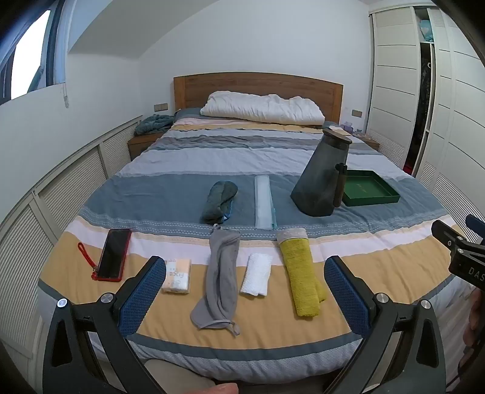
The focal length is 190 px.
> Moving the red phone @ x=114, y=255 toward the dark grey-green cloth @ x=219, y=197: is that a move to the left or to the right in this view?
Right
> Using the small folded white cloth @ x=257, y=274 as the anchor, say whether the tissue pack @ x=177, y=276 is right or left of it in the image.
Left
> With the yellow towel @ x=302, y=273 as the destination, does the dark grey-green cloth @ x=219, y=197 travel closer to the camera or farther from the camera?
Closer
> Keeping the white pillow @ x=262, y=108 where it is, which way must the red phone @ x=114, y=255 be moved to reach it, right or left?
Right
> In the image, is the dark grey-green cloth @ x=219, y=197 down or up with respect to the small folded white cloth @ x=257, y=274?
Up
